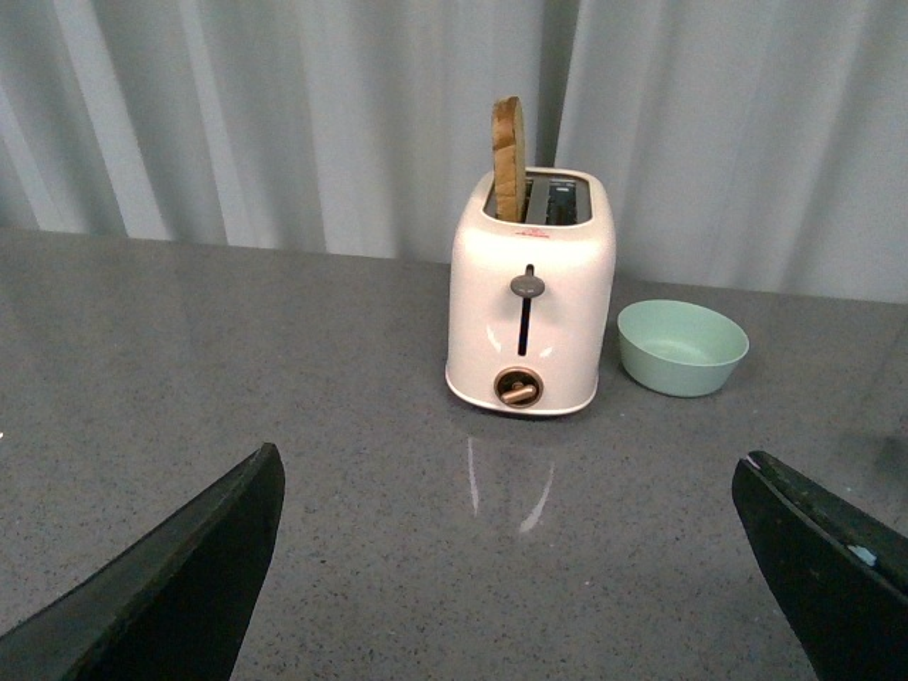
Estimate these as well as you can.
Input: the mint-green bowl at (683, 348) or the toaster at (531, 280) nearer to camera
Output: It looks like the toaster is nearer.
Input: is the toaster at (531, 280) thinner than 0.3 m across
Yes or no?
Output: yes
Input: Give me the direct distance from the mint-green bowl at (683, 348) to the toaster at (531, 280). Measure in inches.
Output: They're about 10.7 in apart.
